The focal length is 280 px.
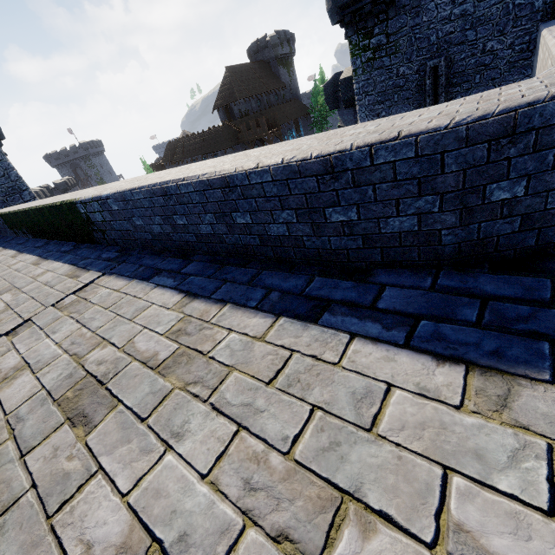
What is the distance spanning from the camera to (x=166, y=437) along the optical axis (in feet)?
5.30

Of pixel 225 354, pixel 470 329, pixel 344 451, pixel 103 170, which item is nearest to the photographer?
pixel 344 451

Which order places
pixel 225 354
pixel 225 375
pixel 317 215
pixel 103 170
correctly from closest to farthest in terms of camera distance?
pixel 225 375
pixel 225 354
pixel 317 215
pixel 103 170

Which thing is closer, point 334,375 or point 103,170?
point 334,375

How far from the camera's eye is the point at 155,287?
3.39 m

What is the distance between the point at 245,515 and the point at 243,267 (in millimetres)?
2237

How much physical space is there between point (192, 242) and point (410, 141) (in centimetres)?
286

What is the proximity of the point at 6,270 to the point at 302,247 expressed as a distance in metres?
7.75

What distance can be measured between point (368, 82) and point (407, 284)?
16.9 metres

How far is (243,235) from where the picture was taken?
3.06 meters

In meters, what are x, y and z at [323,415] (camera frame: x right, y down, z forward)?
(0.24, 0.72, 1.45)

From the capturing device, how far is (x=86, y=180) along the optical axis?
74.9 metres

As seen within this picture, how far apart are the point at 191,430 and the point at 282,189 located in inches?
74.9

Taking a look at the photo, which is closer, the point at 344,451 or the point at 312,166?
the point at 344,451

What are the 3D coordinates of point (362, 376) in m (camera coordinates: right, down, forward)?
(0.48, 0.56, 1.56)

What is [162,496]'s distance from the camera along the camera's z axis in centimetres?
134

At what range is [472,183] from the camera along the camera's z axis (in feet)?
5.85

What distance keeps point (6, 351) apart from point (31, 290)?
199cm

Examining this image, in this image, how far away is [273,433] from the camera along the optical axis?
1446 mm

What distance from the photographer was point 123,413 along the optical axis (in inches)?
73.1

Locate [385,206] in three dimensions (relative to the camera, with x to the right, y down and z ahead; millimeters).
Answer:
(799, -523, 2055)

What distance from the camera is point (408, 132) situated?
1.76 meters

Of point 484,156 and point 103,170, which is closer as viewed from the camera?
point 484,156
